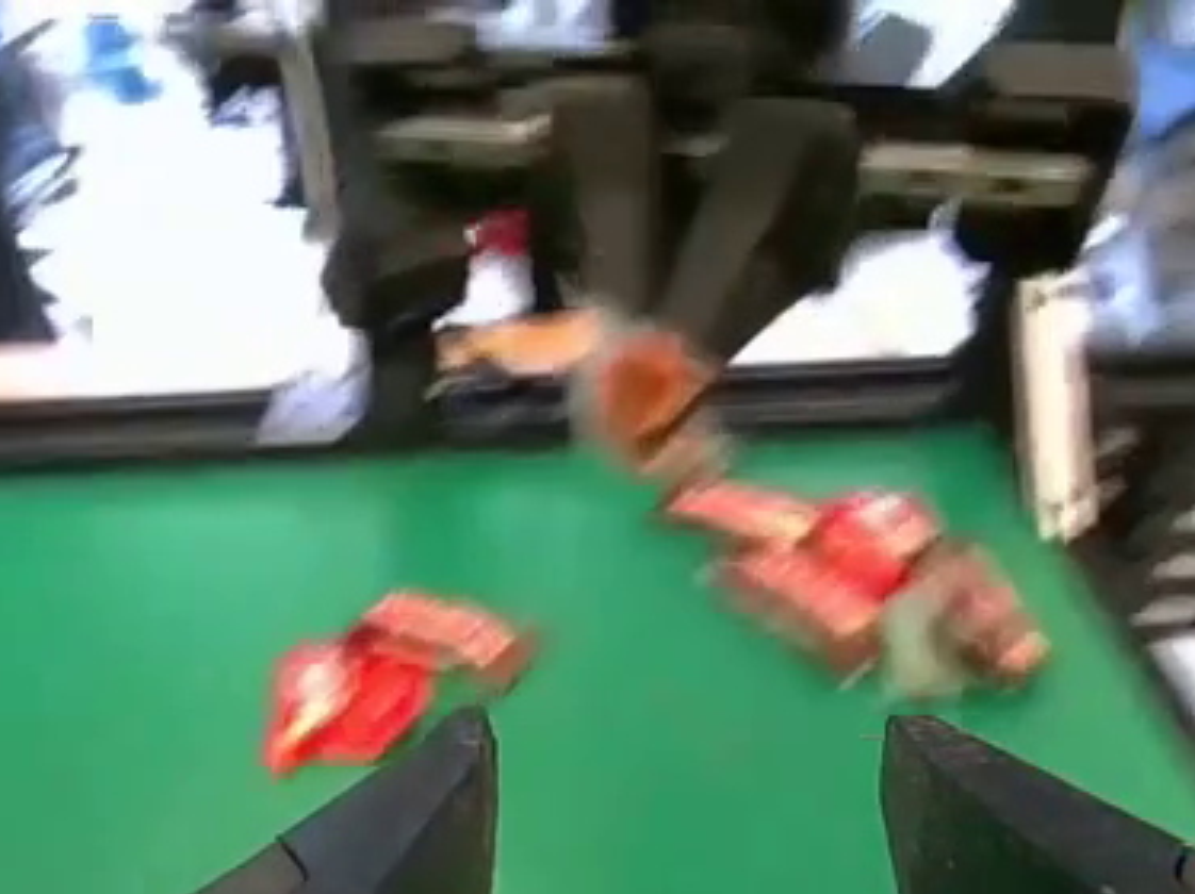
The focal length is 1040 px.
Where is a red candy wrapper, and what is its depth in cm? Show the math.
Pixel: (877, 531)
Endpoints: (828, 501), (914, 563)
Apparent span = √((914 - 828)² + (563 - 501)²) = 106 px
Real span ≈ 5.8 cm
Depth = focal length × real span / apparent span = 1040 × 5.8 / 106 = 56.9 cm
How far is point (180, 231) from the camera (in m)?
2.995
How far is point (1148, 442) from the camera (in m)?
0.647
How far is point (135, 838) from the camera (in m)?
0.426
